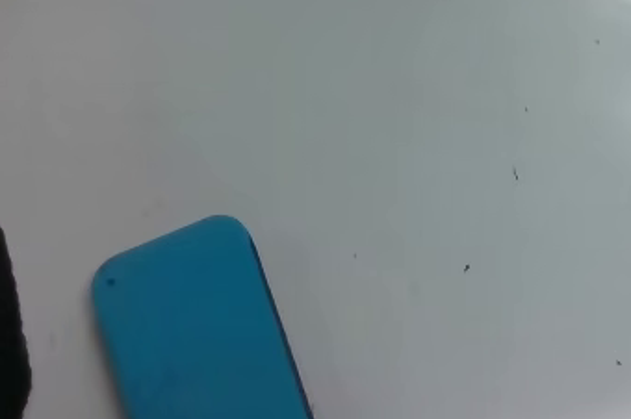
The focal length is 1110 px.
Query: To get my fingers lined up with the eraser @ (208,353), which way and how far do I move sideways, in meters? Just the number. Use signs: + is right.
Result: -0.081
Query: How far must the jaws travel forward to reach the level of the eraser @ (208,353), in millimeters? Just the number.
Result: 182
